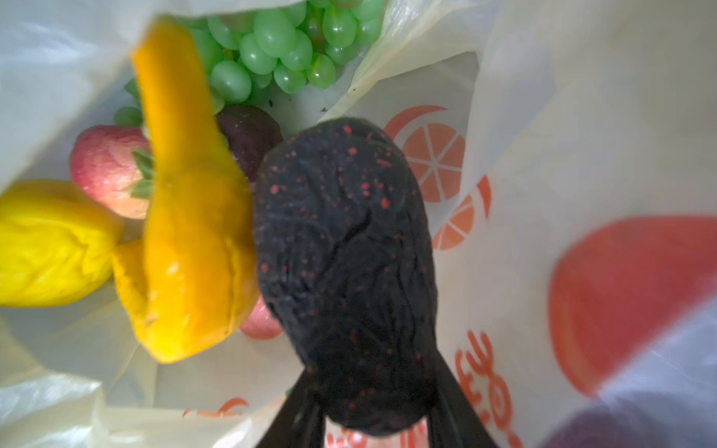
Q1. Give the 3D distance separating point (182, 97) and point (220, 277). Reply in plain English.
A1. I get 56 millimeters.

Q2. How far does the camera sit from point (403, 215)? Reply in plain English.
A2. Roughly 73 millimeters.

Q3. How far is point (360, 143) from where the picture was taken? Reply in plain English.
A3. Depth: 73 millimeters.

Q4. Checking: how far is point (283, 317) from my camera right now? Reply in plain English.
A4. Approximately 75 millimeters.

